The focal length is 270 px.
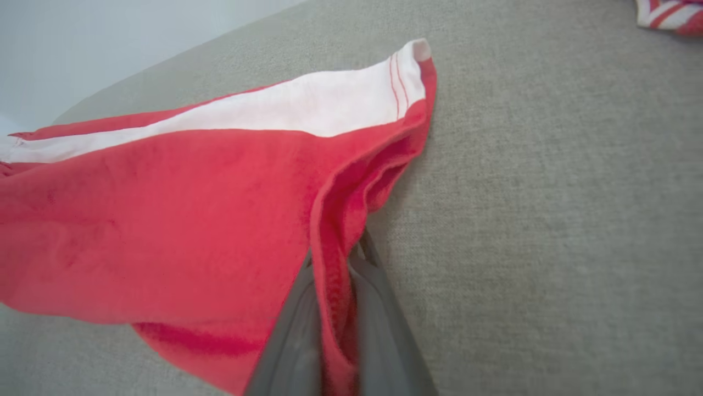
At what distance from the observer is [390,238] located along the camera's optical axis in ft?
0.374

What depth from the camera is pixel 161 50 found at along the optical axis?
1.683 feet

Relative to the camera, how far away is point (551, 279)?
8.9 cm

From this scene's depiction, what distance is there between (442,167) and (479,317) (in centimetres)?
6.4

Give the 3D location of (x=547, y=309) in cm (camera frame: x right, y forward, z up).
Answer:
(6.3, 8.5, -2.9)

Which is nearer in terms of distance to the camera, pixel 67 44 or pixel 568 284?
pixel 568 284

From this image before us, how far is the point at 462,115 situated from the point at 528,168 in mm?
41

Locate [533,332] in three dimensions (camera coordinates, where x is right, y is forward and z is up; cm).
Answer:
(5.8, 8.4, -3.6)

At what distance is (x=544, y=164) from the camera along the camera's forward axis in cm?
10.6

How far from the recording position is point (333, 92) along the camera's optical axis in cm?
15.6

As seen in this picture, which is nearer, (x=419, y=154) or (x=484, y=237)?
(x=484, y=237)

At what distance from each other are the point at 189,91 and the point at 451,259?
28.4 centimetres

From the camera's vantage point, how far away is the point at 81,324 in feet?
0.535

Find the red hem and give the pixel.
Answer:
[335, 274]

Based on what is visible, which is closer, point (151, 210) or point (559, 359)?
point (559, 359)

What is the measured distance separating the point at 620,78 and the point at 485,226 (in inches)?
3.62

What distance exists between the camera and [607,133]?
10.2 cm

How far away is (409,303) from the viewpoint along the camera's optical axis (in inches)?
3.97
